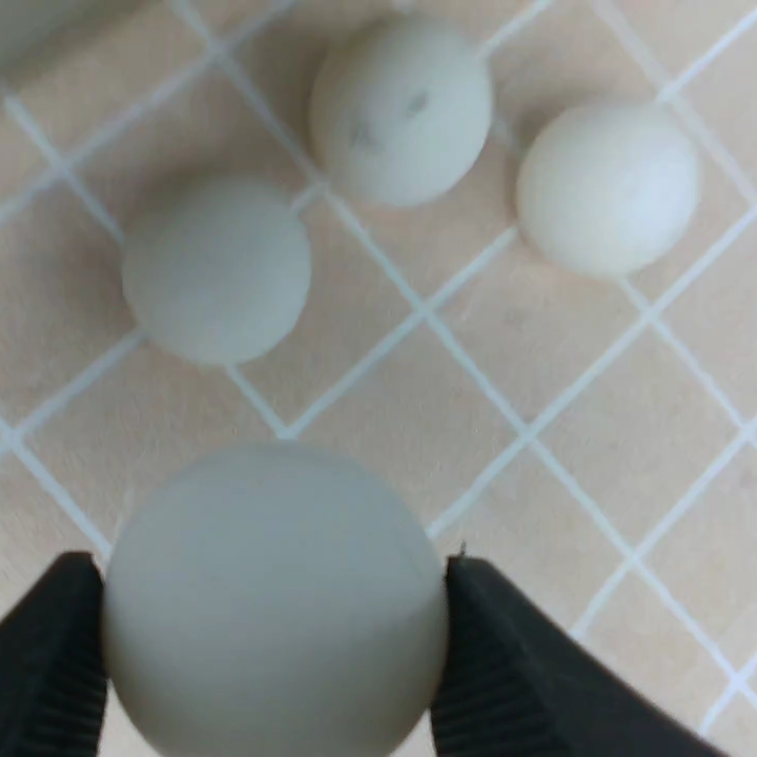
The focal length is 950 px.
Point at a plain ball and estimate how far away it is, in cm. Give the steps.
Location: (277, 606)
Edges: (104, 599), (445, 599)
Size in pixels = 445 − 104 = 341 px
True size ≈ 3.7 cm
Depth = focal length × true size / size in pixels = 950 × 3.7 / 341 = 10.3 cm
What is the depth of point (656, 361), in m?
0.24
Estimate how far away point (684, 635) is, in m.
0.23
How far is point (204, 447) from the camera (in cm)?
21.1
